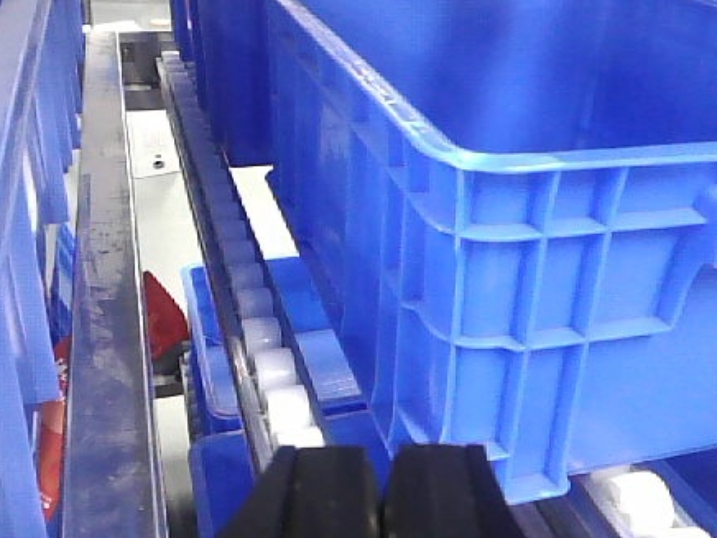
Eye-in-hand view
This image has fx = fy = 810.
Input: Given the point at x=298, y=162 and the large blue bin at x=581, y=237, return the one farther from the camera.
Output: the point at x=298, y=162
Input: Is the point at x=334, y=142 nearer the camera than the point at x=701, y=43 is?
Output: yes
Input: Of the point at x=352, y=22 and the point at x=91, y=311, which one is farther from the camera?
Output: the point at x=352, y=22
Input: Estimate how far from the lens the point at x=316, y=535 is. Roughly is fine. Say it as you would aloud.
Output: nine centimetres
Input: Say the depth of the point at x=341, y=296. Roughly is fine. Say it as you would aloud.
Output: forty-six centimetres
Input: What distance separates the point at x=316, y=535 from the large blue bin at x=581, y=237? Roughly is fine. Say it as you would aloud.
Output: twenty-three centimetres
